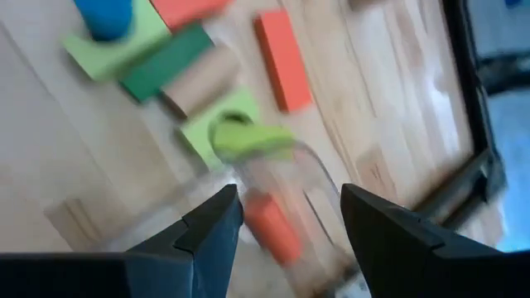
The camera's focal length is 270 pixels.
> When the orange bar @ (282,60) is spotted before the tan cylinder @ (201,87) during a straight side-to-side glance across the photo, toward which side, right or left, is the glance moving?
left
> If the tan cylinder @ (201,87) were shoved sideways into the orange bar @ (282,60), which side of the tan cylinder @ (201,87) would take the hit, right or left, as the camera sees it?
right
